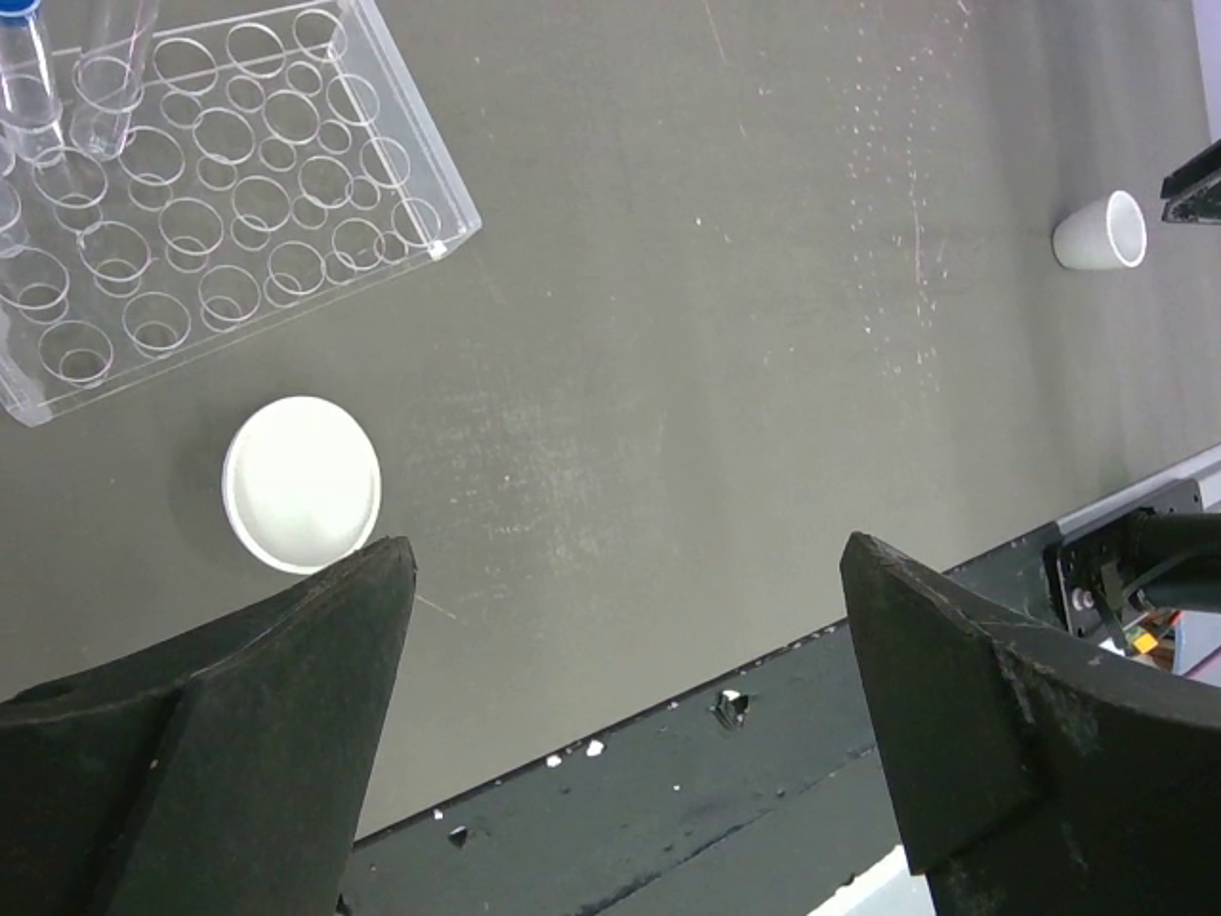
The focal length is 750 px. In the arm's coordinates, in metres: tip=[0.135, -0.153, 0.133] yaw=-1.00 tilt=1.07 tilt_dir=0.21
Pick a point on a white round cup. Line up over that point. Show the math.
White round cup: at (302, 476)
Going straight down, the gripper lands at: (434, 543)
Gap right in the picture ≈ -0.044 m
Gap up in the picture ≈ 0.021 m
Picture right, in the arm's axes = (cos(yaw), sin(yaw)) = (cos(-1.00), sin(-1.00)) = (0.540, -0.841)
Picture up, in the arm's axes = (-sin(yaw), cos(yaw)) = (0.841, 0.540)
Move = gap right × picture right + gap up × picture up = -0.044 × (0.540, -0.841) + 0.021 × (0.841, 0.540) = (-0.006, 0.048) m
Goal = tip + move = (0.135, -0.153) + (-0.006, 0.048) = (0.129, -0.105) m
Distance to move = √((-0.006)² + 0.048²) = 0.048 m
Lined up to begin with (within 0.02 m)? 0.048 ≥ 0.02, so no
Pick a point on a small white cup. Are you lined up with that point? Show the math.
Small white cup: at (1103, 237)
Going straight down, the gripper lands at: (434, 543)
Gap right in the picture ≈ 0.388 m
Gap up in the picture ≈ 0.174 m
Picture right, in the arm's axes = (cos(yaw), sin(yaw)) = (cos(-1.00), sin(-1.00)) = (0.540, -0.841)
Picture up, in the arm's axes = (-sin(yaw), cos(yaw)) = (0.841, 0.540)
Move = gap right × picture right + gap up × picture up = 0.388 × (0.540, -0.841) + 0.174 × (0.841, 0.540) = (0.356, -0.232) m
Goal = tip + move = (0.135, -0.153) + (0.356, -0.232) = (0.491, -0.385) m
Distance to move = √(0.356² + (-0.232)²) = 0.425 m
Lined up (within 0.02 m)? 0.425 ≥ 0.02, so no
